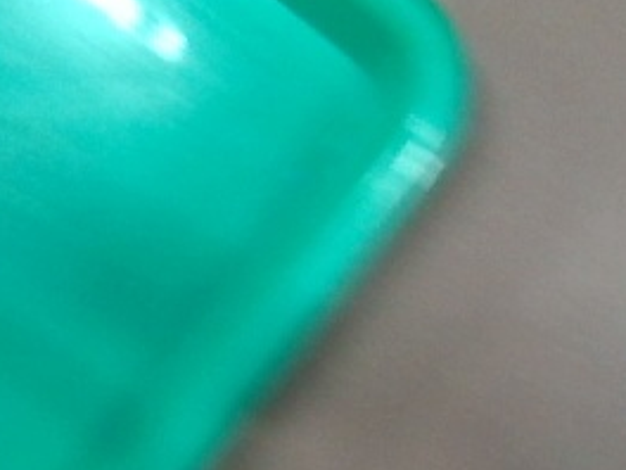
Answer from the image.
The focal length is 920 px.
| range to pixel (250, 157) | 24.9 cm. |
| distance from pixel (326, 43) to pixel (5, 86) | 8.5 cm. |
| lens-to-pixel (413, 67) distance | 22.5 cm. |
